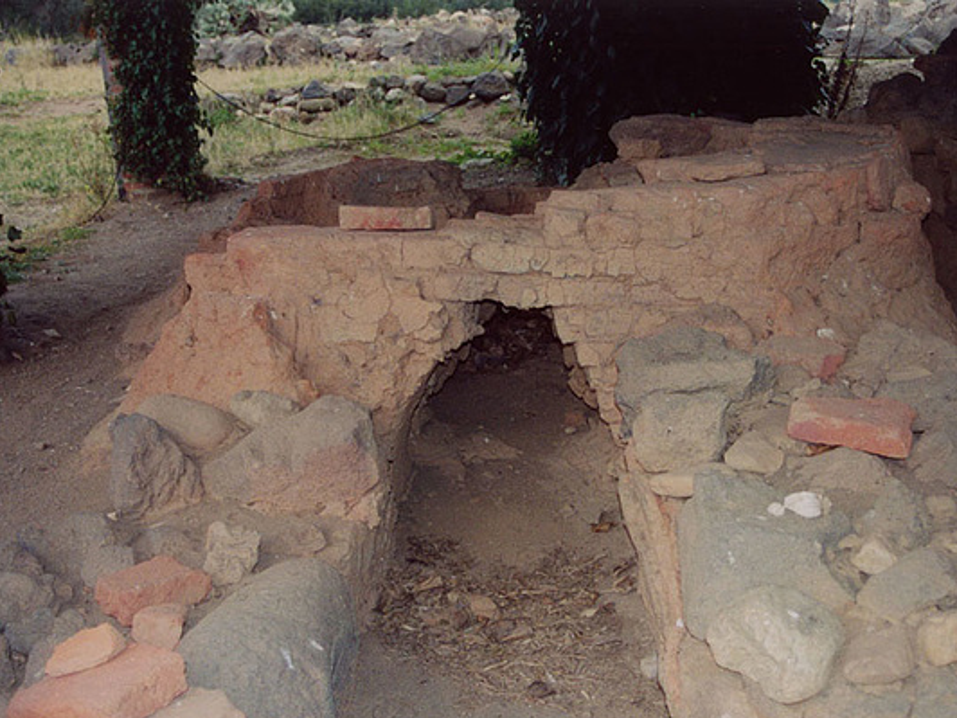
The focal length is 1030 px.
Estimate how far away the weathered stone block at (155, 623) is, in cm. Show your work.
Edge pixels: (130, 624), (184, 624)
Physical size ~ 17.4 cm
Apparent size = 184 - 130 = 54 px
Depth = focal length * physical size / apparent size = 1030 * 17.4 / 54 = 331.9 cm
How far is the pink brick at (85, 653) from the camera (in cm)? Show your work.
Edge pixels: (44, 667), (127, 640)
Physical size ~ 25.9 cm
Apparent size = sqrt((127 - 44)**2 + (667 - 640)**2) = 87 px
Depth = focal length * physical size / apparent size = 1030 * 25.9 / 87 = 306.6 cm
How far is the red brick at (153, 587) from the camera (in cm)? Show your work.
Edge pixels: (97, 605), (204, 571)
Physical size ~ 38.4 cm
Apparent size = sqrt((204 - 97)**2 + (605 - 571)**2) = 112 px
Depth = focal length * physical size / apparent size = 1030 * 38.4 / 112 = 353.1 cm
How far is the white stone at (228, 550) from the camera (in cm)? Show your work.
Edge pixels: (222, 520), (222, 587)
Physical size ~ 24.6 cm
Apparent size = 587 - 520 = 67 px
Depth = focal length * physical size / apparent size = 1030 * 24.6 / 67 = 378.2 cm
